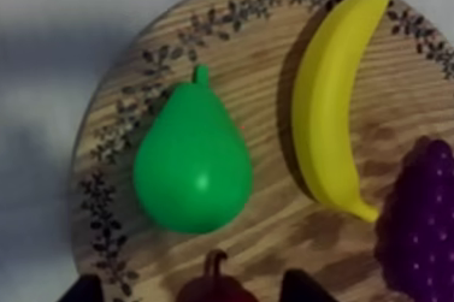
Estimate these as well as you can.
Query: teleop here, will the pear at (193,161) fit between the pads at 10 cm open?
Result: Yes.
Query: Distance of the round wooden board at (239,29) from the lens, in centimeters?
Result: 29.0 cm.
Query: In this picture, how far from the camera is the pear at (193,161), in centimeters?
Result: 25.0 cm.
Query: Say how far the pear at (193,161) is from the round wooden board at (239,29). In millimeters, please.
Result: 105 mm.
